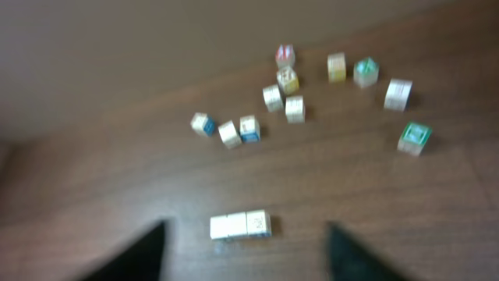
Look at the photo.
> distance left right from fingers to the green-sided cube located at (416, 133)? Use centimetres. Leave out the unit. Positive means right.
23.6
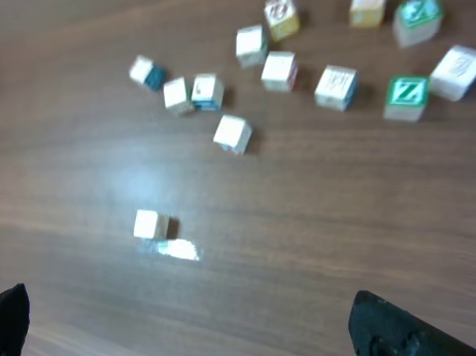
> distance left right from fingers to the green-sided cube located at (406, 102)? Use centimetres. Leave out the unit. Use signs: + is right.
20.0
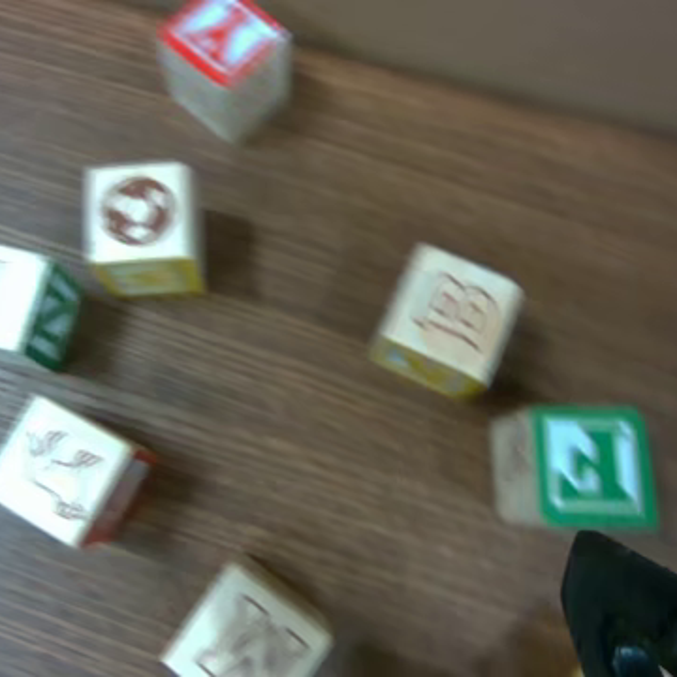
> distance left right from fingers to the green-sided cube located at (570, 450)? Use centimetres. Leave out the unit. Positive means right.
7.7
